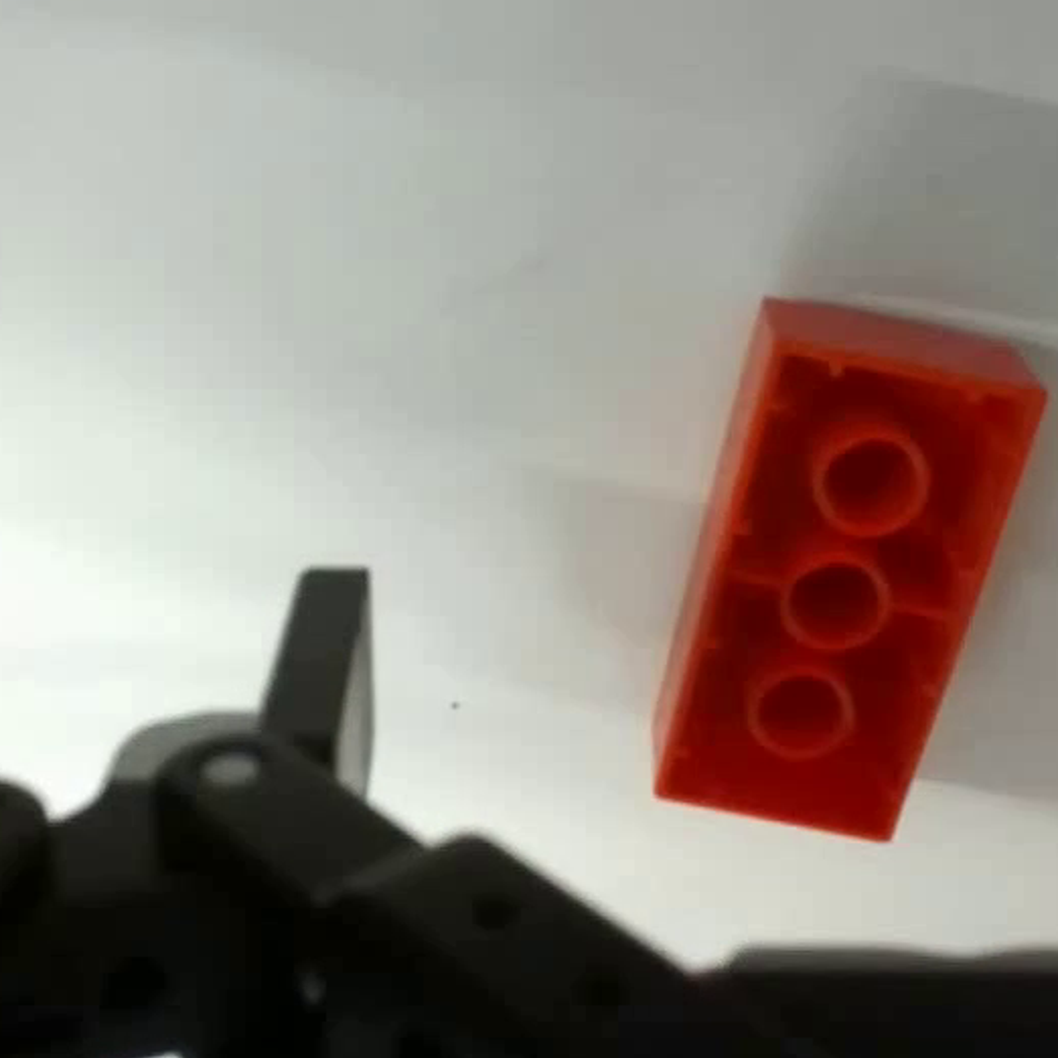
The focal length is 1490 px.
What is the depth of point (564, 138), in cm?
18.4
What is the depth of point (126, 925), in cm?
11.1
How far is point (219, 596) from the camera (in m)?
0.22
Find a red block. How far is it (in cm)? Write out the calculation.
Position in the image: (888, 406)
Edge pixels: (774, 820), (912, 322)
Span in pixels = √((912 - 774)² + (820 - 322)²) = 517 px
Actual span ≈ 6.6 cm
Distance = focal length × actual span / span in pixels = 1490 × 6.6 / 517 = 19.0 cm
